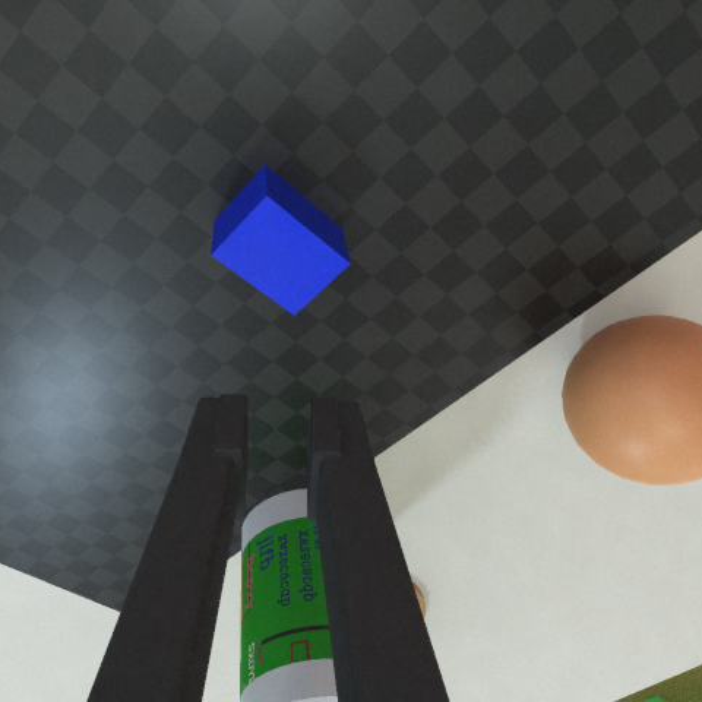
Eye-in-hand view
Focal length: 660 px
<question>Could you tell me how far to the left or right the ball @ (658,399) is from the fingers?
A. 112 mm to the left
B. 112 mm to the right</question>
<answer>B</answer>
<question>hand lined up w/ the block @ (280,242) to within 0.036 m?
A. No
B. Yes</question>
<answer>B</answer>
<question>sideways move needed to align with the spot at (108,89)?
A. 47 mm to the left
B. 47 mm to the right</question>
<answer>A</answer>
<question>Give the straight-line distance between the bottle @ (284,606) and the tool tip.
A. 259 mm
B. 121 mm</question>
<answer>B</answer>
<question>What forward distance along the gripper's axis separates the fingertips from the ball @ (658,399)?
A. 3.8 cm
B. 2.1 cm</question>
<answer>A</answer>
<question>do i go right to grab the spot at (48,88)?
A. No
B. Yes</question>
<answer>A</answer>
